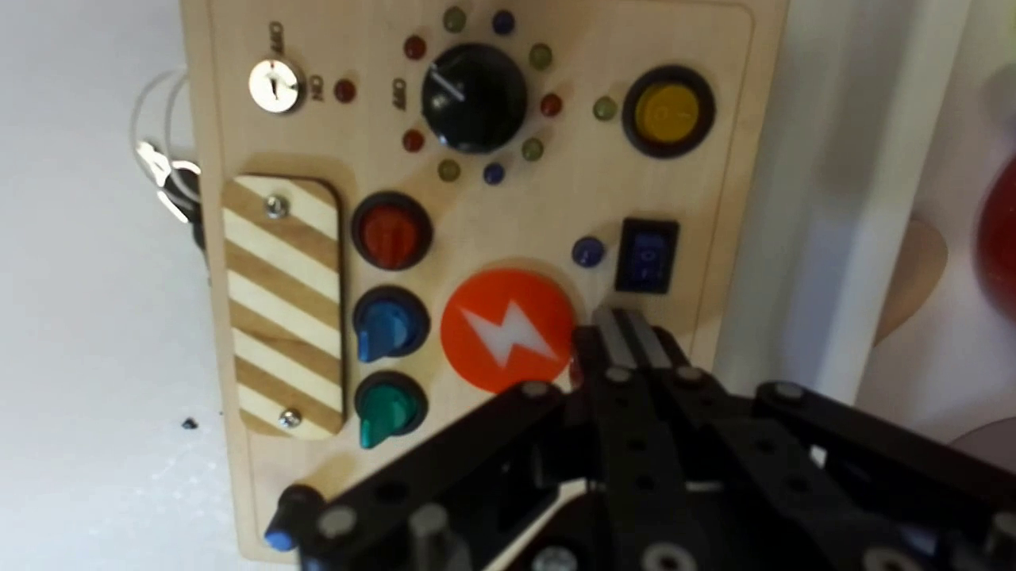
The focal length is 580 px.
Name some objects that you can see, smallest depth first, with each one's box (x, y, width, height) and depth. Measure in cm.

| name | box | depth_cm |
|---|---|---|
| red round object | [403, 35, 24, 25] | 14.5 |
| red round object | [541, 93, 22, 24] | 14.8 |
| red round object | [334, 79, 22, 24] | 14.9 |
| red round object | [402, 129, 23, 24] | 15.3 |
| wooden switch board | [182, 0, 605, 561] | 15.4 |
| red round object | [359, 205, 62, 65] | 16.0 |
| red round object | [441, 268, 134, 125] | 16.8 |
| wooden spoon | [874, 220, 75, 125] | 18.6 |

